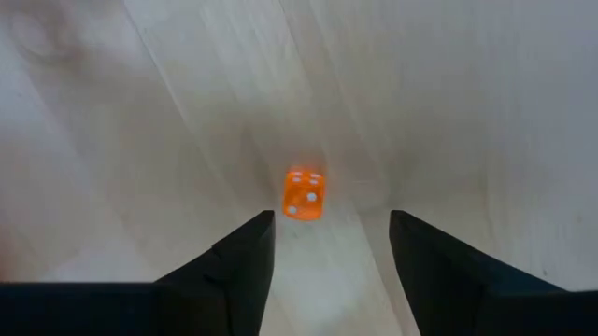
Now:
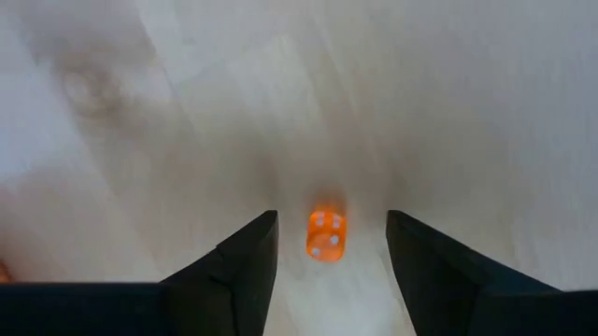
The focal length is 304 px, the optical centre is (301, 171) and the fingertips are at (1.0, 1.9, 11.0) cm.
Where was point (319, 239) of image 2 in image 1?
[296, 197]
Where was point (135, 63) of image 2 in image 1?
[94, 3]
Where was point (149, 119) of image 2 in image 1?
[113, 69]
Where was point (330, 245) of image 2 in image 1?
[307, 204]
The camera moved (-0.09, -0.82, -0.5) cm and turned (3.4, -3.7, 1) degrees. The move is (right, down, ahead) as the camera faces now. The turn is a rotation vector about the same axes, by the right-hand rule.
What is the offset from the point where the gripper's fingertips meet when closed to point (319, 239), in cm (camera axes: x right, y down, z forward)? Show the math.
Match in image 1: (296, 197)
Lens distortion: small
With the camera's turn undone = (296, 197) rotated by (-3.4, 3.7, -1) degrees = (316, 215)
Shift in y = 215 - 239 = -24 px
Pixels from centre = 215 - 171 = 44 px
Depth = (focal length * move down - pixels from centre * move ahead) / shift = (304 * (-0.82) - 44 * (-0.5)) / (-24) = (-249.28 - (-22)) / (-24) = -227.28 / (-24) = 9.5 cm
Right of the camera = (x - centre x) * depth / focal length = (319 - 301) * 9.5 / 304 = 0.6 cm
Down from the camera = (y - centre y) * depth / focal length = (239 - 171) * 9.5 / 304 = 2.1 cm
Offset = (right, down, depth) - fingertips = (0.6, 2.1, 9.5) - (1.0, 1.9, 11.0) = (-0.4, 0.2, -1.5) cm
Between the fingers? yes
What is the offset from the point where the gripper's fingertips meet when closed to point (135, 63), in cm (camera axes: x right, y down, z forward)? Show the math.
Match in image 1: (94, 3)
Lens distortion: small
With the camera's turn undone = (94, 3) rotated by (-3.4, 3.7, -1) degrees = (124, 35)
Shift in y = 35 - 63 = -28 px
Pixels from centre = 35 - 171 = -136 px
Depth = (focal length * move down - pixels from centre * move ahead) / shift = (304 * (-0.82) - (-136) * (-0.5)) / (-28) = (-249.28 - 68) / (-28) = -317.28 / (-28) = 11.3 cm
Right of the camera ~ -6.3 cm
Down from the camera ~ -4.1 cm
Offset = (right, down, depth) - fingertips = (-6.3, -4.1, 11.3) - (1.0, 1.9, 11.0) = (-7.3, -6.0, 0.3) cm
Between the fingers? no
